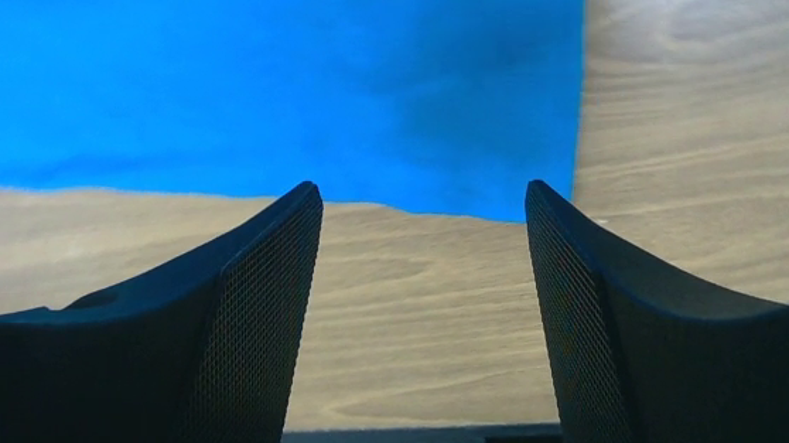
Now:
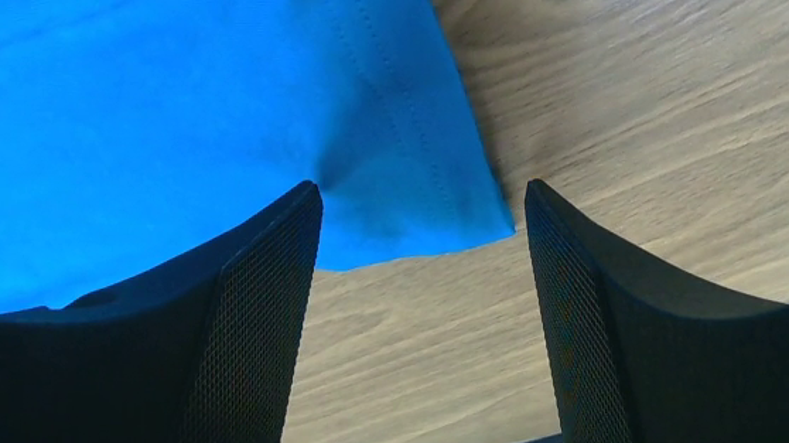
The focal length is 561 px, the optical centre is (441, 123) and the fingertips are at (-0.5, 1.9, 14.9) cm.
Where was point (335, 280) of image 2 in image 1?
[399, 223]
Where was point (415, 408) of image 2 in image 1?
[410, 364]
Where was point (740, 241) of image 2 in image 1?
[745, 279]
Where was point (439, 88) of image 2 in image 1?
[561, 81]
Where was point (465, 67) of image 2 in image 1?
[589, 69]
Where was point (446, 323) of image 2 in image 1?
[475, 288]
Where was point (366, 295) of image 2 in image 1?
[419, 243]
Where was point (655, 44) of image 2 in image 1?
[736, 94]
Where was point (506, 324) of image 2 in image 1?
[526, 304]
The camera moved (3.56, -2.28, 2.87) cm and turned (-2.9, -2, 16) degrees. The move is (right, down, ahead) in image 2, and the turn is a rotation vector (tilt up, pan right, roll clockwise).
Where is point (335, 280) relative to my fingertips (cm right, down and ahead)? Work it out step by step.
In image 1: (399, 223)
Lens distortion: small
Corrected for the turn = (399, 223) rotated by (2.9, 2, -16) degrees = (444, 199)
Shift in x = 444 - 335 = 109 px
Pixels from centre = 444 - 441 = 3 px
Depth = (focal length * move right - pixels from centre * move ahead) / shift = (561 * 3.56 - 3 * 2.87) / 109 = (1997.16 - 8.61) / 109 = 1988.55 / 109 = 18.2 cm
Right of the camera = (x - centre x) * depth / focal length = (335 - 441) * 18.2 / 561 = -3.4 cm
Down from the camera = (y - centre y) * depth / focal length = (280 - 123) * 18.2 / 561 = 5.1 cm
Offset = (right, down, depth) - fingertips = (-3.4, 5.1, 18.2) - (-0.5, 1.9, 14.9) = (-2.9, 3.2, 3.3) cm
Would the fingertips close on that exact spot? no
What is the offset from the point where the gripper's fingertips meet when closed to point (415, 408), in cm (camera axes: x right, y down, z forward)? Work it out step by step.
In image 1: (410, 364)
Lens distortion: small
Corrected for the turn = (410, 364) rotated by (2.9, 2, -16) degrees = (492, 328)
Shift in y = 328 - 408 = -80 px
Pixels from centre = 328 - 123 = 205 px
Depth = (focal length * move down - pixels from centre * move ahead) / shift = (561 * (-2.28) - 205 * 2.87) / (-80) = (-1279.08 - 588.35) / (-80) = -1867.43 / (-80) = 23.3 cm
Right of the camera = (x - centre x) * depth / focal length = (415 - 441) * 23.3 / 561 = -1.1 cm
Down from the camera = (y - centre y) * depth / focal length = (408 - 123) * 23.3 / 561 = 11.8 cm
Offset = (right, down, depth) - fingertips = (-1.1, 11.8, 23.3) - (-0.5, 1.9, 14.9) = (-0.6, 9.9, 8.4) cm
Would the fingertips close on that exact spot? no
